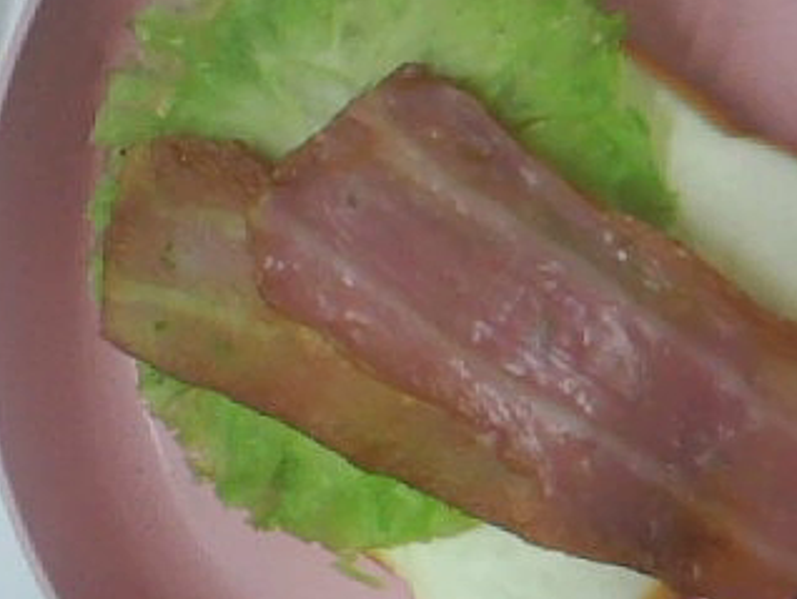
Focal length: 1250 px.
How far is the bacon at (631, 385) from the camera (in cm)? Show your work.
Physical size ≈ 5.0 cm
Edge pixels: (531, 537), (708, 269)
Apparent size = √((708 - 531)² + (537 - 269)²) = 321 px
Depth = focal length × physical size / apparent size = 1250 × 5.0 / 321 = 19.5 cm
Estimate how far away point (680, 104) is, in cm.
19.9
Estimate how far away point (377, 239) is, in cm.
21.1
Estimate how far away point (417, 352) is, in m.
0.208
